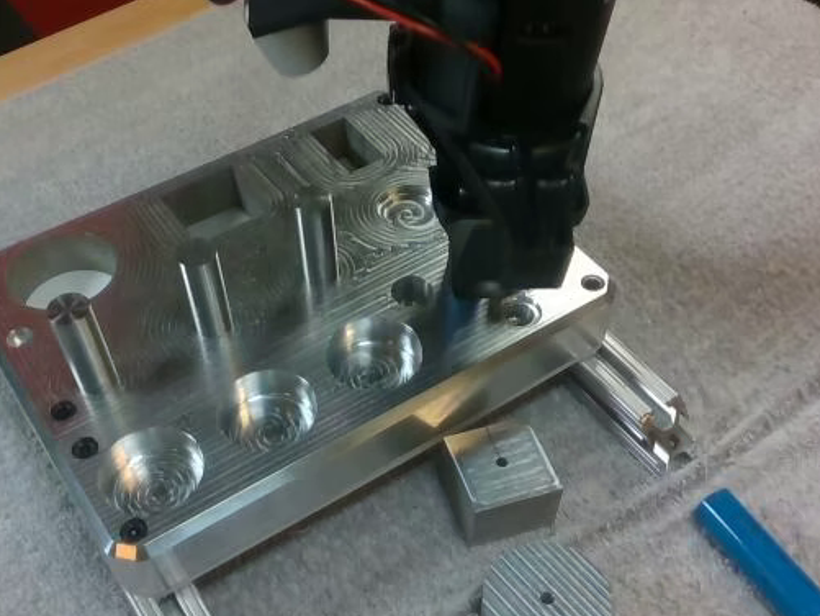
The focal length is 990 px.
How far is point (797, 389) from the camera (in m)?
0.473
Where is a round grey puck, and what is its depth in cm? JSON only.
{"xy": [544, 606], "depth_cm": 37.9}
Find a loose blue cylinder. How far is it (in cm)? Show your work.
Pixel: (760, 561)
Edges: (746, 577), (780, 546)
Size in the image = sqrt((780 - 746)^2 + (577 - 546)^2) = 46 px
True size: about 1.8 cm
Depth = focal length * true size / size in the image = 990 * 1.8 / 46 = 38.7 cm
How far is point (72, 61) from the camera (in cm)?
66.1
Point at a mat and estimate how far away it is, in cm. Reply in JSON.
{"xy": [806, 241], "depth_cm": 53.2}
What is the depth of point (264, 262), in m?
0.456
